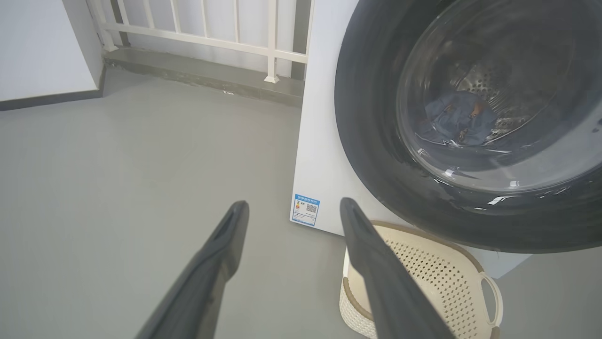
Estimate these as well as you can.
Operator: Measure the basket to the washing machine, straight line.
Robot: 40.7 cm
Operator: Given the white railing and the clothes, return the one closer to the camera.
Robot: the clothes
Operator: Can I get the width of the blue label sticker?
Robot: 6.4 cm
Operator: How distant is the clothes from the white railing?
Robot: 82.9 cm
Operator: Depth-wise, which is further back, the washing machine or the blue label sticker?
Robot: the blue label sticker
